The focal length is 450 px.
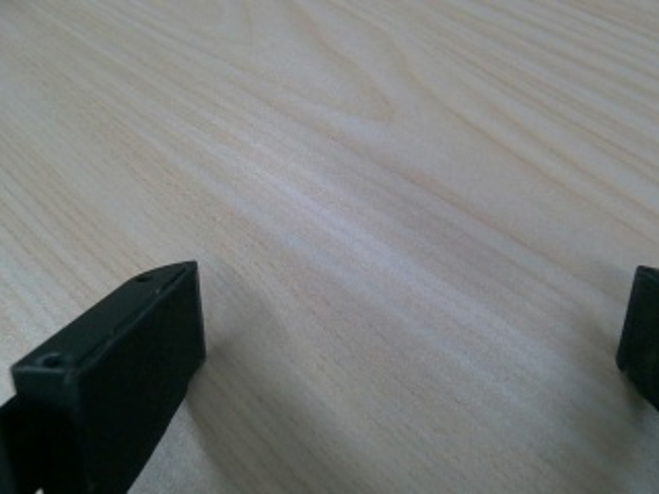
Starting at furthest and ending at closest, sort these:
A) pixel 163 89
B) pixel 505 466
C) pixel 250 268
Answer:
1. pixel 163 89
2. pixel 250 268
3. pixel 505 466

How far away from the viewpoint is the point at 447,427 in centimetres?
8.8

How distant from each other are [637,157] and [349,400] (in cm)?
9.9

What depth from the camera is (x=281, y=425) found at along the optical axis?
9.1 cm

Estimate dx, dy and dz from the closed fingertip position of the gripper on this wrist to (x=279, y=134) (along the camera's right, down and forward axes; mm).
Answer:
(-32, -40, 15)

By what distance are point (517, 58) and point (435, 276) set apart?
0.261 feet

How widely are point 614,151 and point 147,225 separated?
0.125 meters

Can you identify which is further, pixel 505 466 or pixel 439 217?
pixel 439 217

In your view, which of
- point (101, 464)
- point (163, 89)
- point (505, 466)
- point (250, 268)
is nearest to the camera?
point (101, 464)

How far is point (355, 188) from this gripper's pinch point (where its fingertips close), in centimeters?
2.7

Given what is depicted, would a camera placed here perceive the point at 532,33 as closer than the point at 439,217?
No

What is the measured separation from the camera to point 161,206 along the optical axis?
0.385 ft

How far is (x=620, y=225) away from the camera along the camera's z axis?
0.105 m

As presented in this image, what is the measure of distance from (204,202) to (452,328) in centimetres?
6.9

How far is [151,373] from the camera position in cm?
6.9

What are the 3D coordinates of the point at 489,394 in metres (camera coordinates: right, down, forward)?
(0.033, 0.031, 0.090)

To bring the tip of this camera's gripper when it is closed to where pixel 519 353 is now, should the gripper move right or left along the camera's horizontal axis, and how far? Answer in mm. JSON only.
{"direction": "right", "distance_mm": 23}

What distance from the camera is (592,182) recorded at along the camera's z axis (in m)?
0.112

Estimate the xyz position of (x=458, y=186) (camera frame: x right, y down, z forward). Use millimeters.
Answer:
(34, -16, 114)

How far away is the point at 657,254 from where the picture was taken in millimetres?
101

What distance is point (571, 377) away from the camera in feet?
0.295

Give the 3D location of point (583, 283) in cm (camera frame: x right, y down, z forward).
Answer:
(5.9, 0.8, 9.9)

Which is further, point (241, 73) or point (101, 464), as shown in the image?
point (241, 73)

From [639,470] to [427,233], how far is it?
6.5 centimetres

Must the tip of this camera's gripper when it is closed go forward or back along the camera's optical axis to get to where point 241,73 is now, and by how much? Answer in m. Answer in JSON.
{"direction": "forward", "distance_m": 0.027}

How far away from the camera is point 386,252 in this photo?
0.107 metres

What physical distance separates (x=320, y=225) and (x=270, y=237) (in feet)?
0.041
